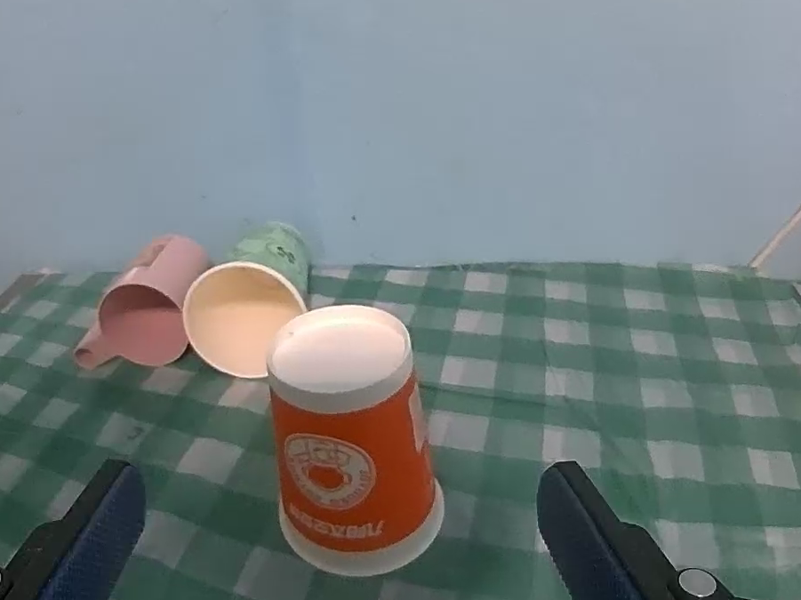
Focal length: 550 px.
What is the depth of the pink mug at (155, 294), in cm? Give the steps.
Physical span ~ 10.8 cm
Opposite edges: (129, 360), (179, 235)
Span in the image = sqrt((179 - 129)**2 + (360 - 235)**2) = 135 px
Distance = focal length * physical span / span in the image = 550 * 10.8 / 135 = 44.0 cm
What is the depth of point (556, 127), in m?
0.39
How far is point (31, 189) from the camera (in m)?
0.53
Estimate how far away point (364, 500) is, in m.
0.22
